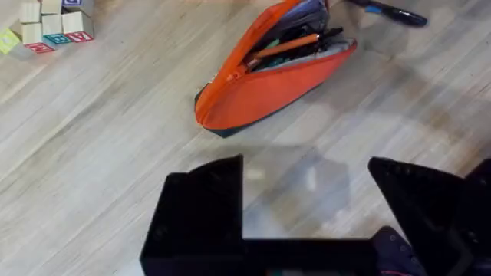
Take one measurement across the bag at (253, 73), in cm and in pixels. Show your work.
True span ≈ 22.1 cm
Opposite edges: (195, 114), (327, 22)
Span in the image = √((327 − 195)² + (114 − 22)²) = 161 px
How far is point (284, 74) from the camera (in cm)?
34.0
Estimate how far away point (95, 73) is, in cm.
42.8
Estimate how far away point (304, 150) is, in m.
0.411
